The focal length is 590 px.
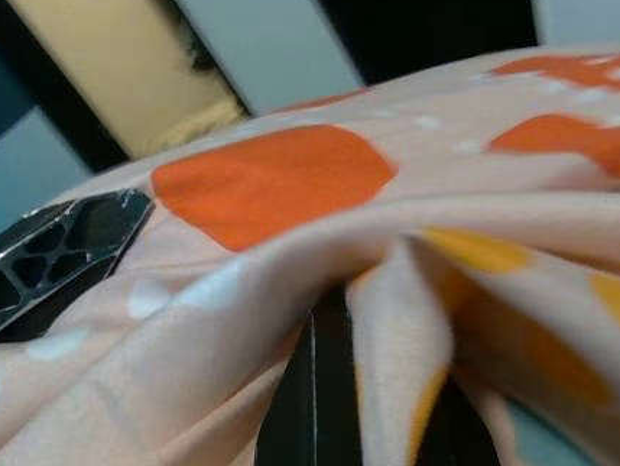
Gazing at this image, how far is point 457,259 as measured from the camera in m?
0.076

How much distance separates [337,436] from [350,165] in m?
0.070

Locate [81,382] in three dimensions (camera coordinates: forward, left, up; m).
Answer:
(0.093, 0.036, -0.024)

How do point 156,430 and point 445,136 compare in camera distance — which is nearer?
point 156,430

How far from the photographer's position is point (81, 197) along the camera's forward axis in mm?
141

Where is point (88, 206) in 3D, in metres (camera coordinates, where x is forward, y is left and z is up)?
(0.139, 0.053, 0.006)

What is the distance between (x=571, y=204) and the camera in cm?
8.0

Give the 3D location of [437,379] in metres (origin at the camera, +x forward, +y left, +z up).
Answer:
(0.069, -0.015, -0.017)

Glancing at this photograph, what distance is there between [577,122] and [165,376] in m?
0.097

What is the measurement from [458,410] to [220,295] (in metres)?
0.039

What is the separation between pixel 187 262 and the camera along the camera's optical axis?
12.0cm

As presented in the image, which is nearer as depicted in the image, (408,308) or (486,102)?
(408,308)

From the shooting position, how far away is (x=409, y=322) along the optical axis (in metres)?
0.071

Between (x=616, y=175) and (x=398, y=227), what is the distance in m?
0.049

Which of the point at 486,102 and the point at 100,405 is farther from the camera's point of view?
the point at 486,102

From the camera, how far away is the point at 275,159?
0.135 m

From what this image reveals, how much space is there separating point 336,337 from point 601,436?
38 mm

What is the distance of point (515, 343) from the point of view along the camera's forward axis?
0.077m

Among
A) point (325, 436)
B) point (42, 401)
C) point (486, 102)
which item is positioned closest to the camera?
point (325, 436)

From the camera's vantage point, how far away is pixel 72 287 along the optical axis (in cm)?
12.9

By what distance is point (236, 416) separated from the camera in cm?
8.8

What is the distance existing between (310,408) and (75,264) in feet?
0.269

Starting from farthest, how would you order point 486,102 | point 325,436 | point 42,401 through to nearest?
point 486,102 → point 42,401 → point 325,436
